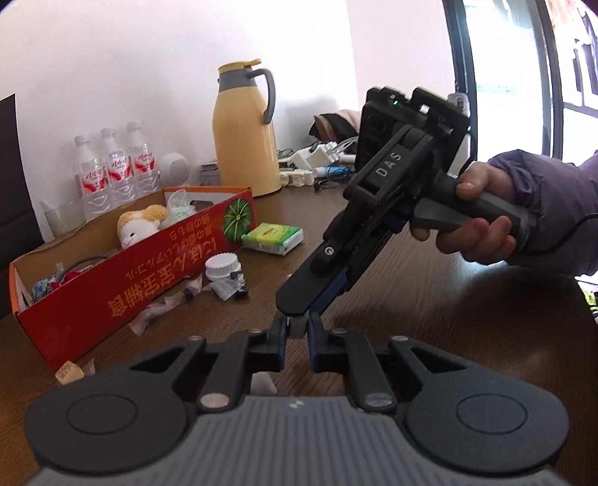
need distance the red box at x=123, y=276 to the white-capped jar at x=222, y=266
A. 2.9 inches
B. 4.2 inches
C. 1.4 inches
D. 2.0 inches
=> B
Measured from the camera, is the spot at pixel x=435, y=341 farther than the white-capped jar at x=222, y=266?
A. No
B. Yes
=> A
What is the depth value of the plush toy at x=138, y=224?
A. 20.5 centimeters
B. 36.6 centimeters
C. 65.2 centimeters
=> B
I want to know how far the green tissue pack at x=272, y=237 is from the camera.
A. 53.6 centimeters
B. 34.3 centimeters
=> B
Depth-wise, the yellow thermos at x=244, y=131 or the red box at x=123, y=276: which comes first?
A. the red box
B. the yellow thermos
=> A
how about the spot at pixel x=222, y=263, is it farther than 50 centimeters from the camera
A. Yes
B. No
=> B
